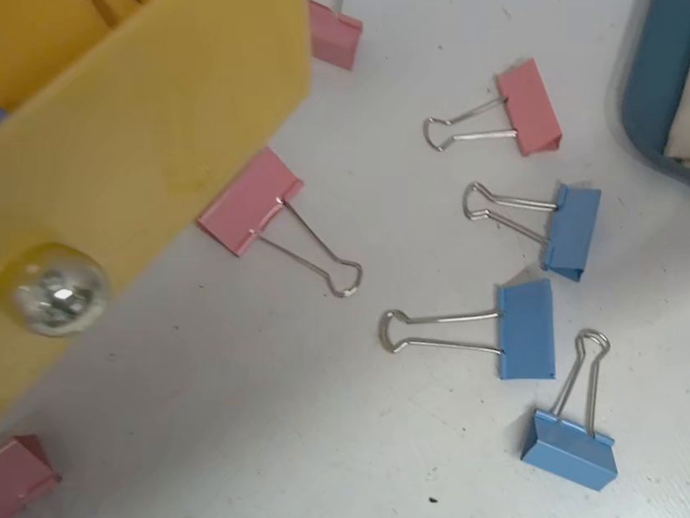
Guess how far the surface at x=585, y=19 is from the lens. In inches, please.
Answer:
It's 14.5 in away.
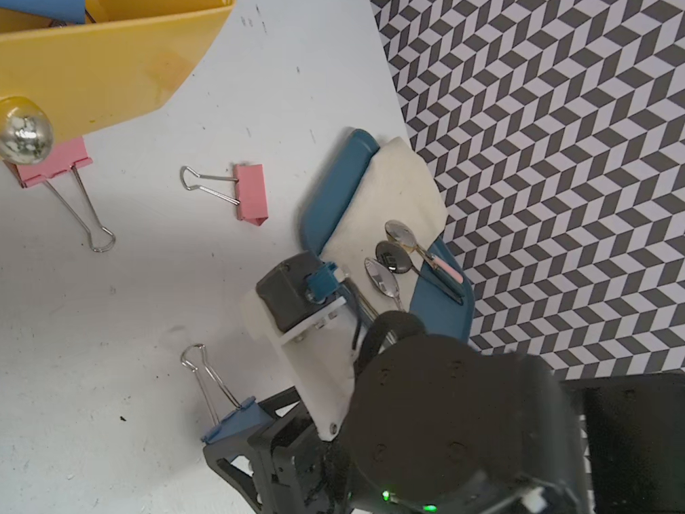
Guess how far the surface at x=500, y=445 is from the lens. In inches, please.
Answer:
It's 5.5 in away.
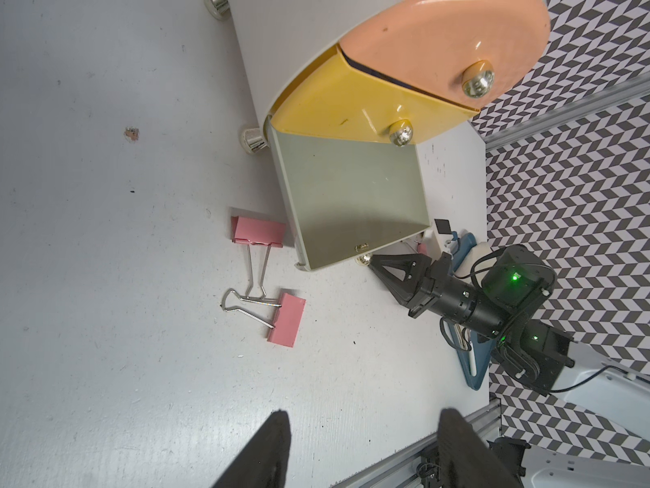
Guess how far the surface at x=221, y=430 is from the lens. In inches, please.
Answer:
It's 10.2 in away.
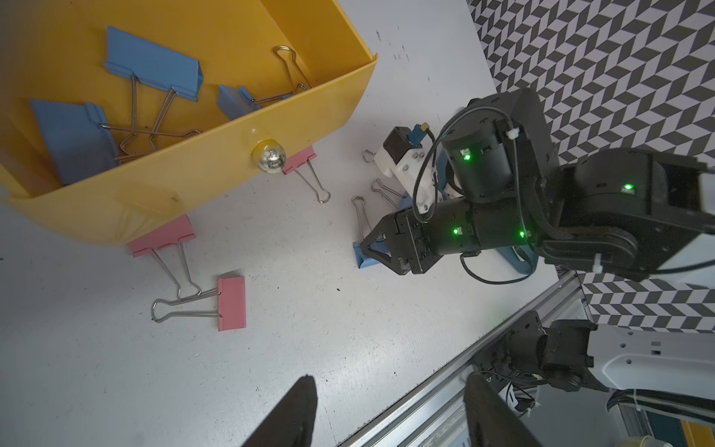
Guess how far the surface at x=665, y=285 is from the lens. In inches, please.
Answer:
It's 20.0 in away.
